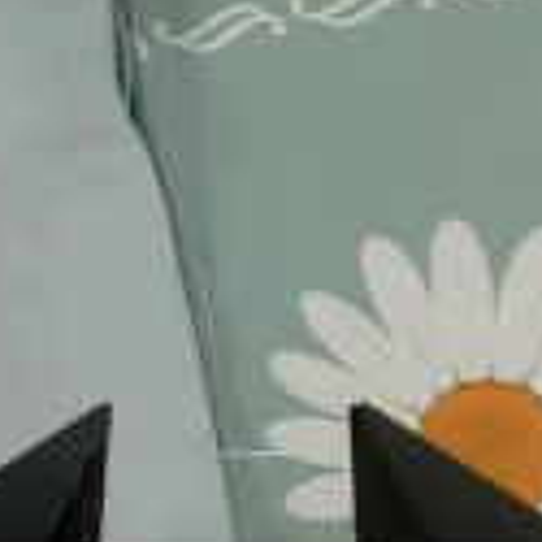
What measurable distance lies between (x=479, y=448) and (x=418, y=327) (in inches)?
1.52

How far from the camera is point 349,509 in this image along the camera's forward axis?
291 millimetres

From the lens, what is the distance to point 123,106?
0.845 feet

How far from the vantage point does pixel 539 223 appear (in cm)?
24.6

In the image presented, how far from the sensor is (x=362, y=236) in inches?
10.16

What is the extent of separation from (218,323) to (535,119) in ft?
0.329

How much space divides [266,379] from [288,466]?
0.093ft

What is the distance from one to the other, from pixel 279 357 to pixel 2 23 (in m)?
0.117

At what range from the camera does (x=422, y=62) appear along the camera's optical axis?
9.33 inches

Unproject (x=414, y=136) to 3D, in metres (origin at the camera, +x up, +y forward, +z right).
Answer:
(0.033, 0.245, 0.035)

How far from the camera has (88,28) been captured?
252mm

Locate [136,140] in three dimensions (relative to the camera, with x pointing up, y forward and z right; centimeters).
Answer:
(3.4, 26.0, -3.5)

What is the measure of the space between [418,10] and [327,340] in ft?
0.299

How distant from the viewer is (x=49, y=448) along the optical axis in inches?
6.59

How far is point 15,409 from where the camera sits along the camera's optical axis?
0.304 m

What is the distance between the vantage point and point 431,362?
0.267m

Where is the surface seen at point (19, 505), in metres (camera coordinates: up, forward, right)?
(-0.034, 0.143, -0.036)

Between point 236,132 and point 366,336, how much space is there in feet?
0.214
